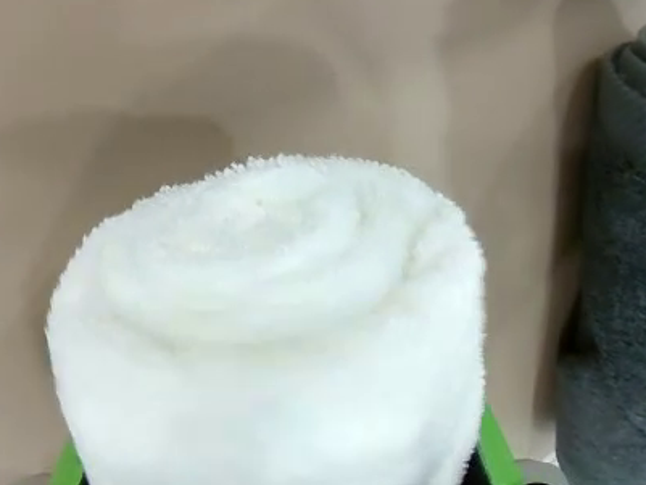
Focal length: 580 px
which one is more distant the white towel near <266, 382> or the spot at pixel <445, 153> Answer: Ranking the white towel near <266, 382> and the spot at pixel <445, 153> by depth, the farther comes out as the spot at pixel <445, 153>.
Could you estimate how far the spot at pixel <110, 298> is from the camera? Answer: Judging by eye, the spot at pixel <110, 298> is 0.086 metres from the camera.
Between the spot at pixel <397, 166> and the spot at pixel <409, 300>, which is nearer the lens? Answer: Between the spot at pixel <409, 300> and the spot at pixel <397, 166>, the lens is nearest to the spot at pixel <409, 300>.
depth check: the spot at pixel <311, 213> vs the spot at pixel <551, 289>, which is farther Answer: Comparing the spot at pixel <311, 213> with the spot at pixel <551, 289>, the object at greater depth is the spot at pixel <551, 289>.
